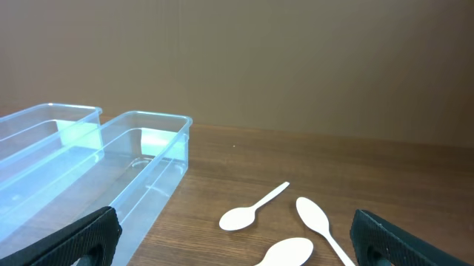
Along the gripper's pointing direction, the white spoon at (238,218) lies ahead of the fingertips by 18.6 cm.
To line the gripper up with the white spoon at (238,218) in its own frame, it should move 0.3 cm right and 18.0 cm down.
